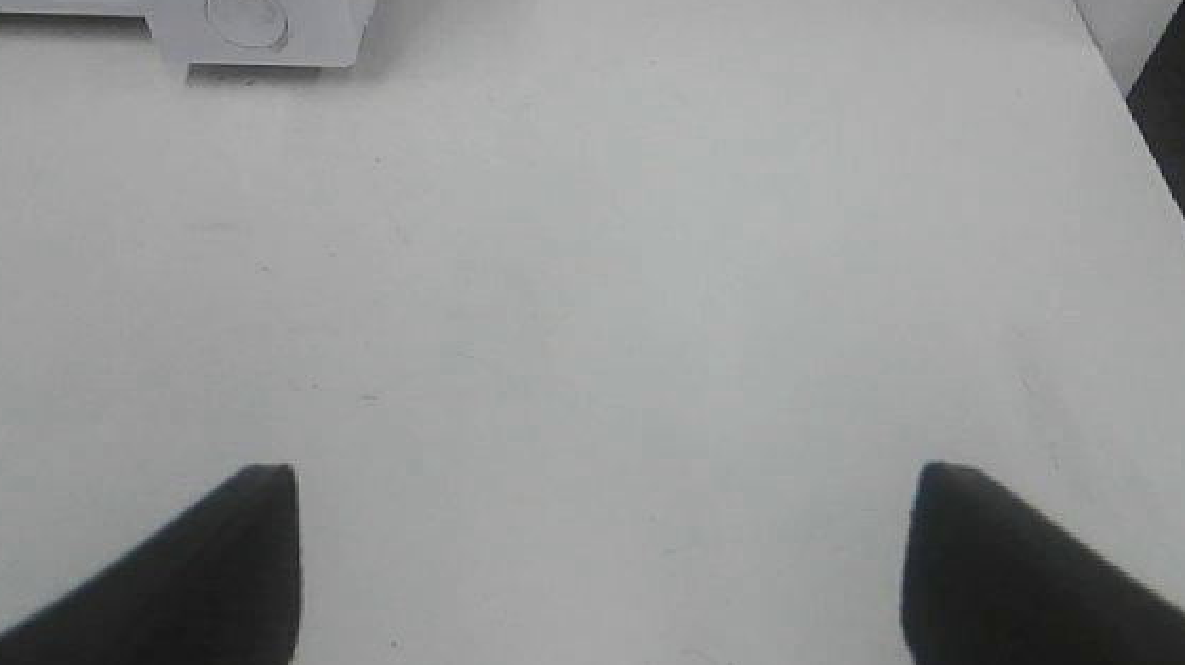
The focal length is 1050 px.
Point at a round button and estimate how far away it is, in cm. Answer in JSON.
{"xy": [245, 13], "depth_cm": 48.5}
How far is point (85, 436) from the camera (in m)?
0.399
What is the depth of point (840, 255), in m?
0.472
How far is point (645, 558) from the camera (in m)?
0.376
